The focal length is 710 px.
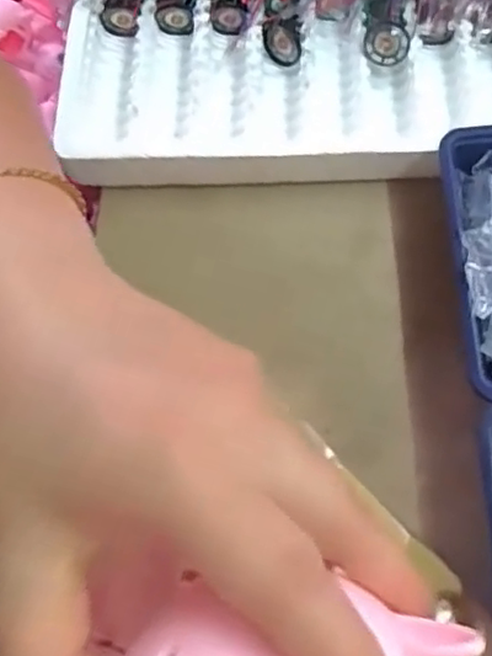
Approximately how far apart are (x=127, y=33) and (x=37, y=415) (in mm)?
332

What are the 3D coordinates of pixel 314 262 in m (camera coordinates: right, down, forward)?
(0.040, -0.039, 0.418)

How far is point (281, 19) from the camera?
0.421 metres

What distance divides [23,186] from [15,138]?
0.066 m

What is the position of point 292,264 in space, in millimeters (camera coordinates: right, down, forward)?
(27, -39, 420)

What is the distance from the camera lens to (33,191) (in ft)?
0.839

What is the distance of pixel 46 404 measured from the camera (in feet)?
0.636

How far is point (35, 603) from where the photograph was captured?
18.9 cm

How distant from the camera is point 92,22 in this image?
0.429 m

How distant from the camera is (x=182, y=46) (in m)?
0.447

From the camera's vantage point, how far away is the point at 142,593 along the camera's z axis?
9.10 inches

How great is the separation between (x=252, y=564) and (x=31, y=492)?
56 mm

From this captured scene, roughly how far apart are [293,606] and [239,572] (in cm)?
1.3

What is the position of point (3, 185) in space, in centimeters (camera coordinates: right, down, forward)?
(-8.0, -5.0, 25.2)

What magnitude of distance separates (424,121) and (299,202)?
89 millimetres

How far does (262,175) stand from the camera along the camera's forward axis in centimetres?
41.2

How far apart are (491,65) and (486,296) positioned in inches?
6.88

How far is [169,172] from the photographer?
1.337ft
